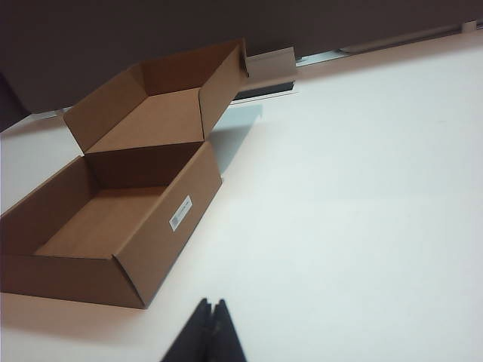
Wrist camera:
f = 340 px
Along the camera's viewing axis, the box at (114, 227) is 40 cm out.
Relative to the jaws, the side-to-side position of the box is 15 cm to the left.
